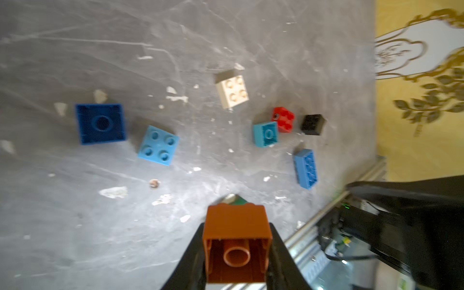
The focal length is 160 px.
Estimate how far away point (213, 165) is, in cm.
22.0
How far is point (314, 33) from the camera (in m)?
0.32
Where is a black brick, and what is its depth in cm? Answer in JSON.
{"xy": [312, 124], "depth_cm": 29.5}
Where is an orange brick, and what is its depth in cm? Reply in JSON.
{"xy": [237, 241], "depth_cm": 7.9}
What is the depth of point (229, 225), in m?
0.08
